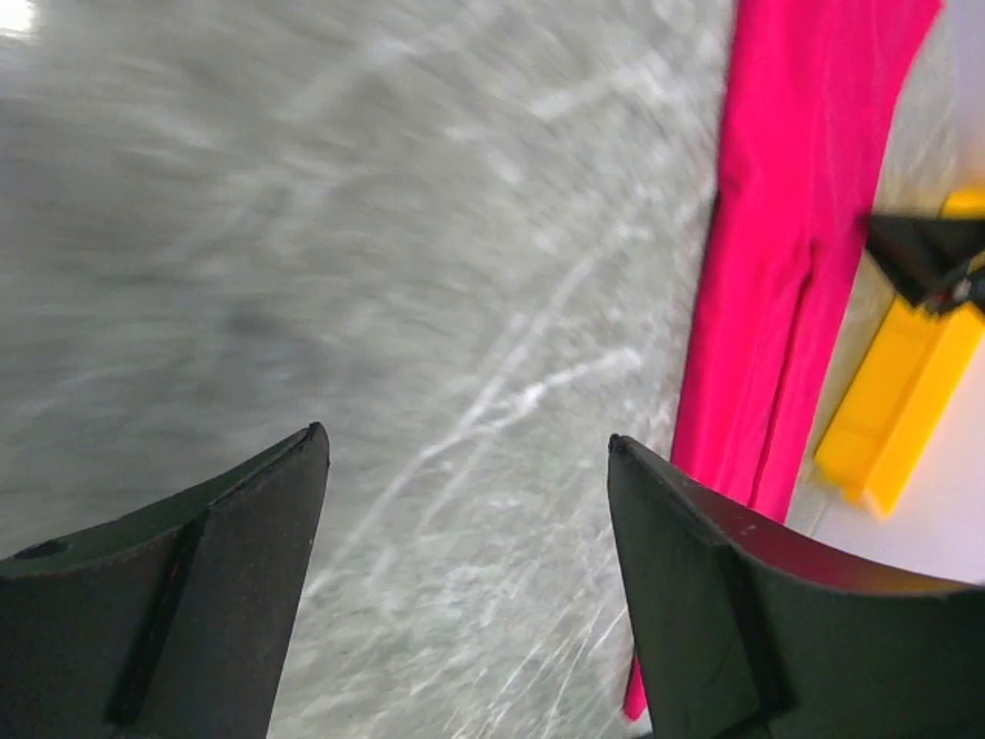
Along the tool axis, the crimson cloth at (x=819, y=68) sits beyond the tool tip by 289 mm.
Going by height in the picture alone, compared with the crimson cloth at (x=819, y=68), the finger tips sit lower.
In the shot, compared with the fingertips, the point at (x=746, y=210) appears higher.
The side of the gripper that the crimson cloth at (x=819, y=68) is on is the right.
